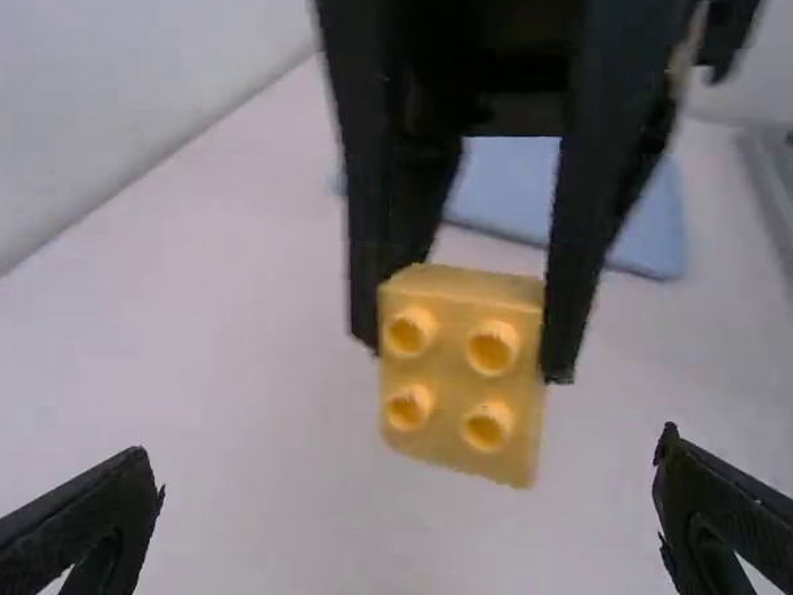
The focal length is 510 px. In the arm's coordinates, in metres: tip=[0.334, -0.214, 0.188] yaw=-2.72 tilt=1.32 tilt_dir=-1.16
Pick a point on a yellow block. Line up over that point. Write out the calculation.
Yellow block: at (449, 382)
Going straight down, the gripper lands: below the image
Offset right in the image ≈ 0.008 m
Offset up in the image ≈ 0.011 m
Image right, in the arm's axes = (cos(yaw), sin(yaw)) = (cos(-2.72), sin(-2.72)) = (-0.912, -0.409)
Image up, in the arm's axes = (-sin(yaw), cos(yaw)) = (0.409, -0.912)
Move = offset right × image right + offset up × image up = 0.008 × (-0.912, -0.409) + 0.011 × (0.409, -0.912) = (-0.003, -0.013) m
Target = tip + move = (0.334, -0.214) + (-0.003, -0.013) = (0.331, -0.227) m
Distance to move = √((-0.003)² + (-0.013)²) = 0.013 m
Lined up before moving (within 0.02 m)? 0.013 < 0.02, so yes
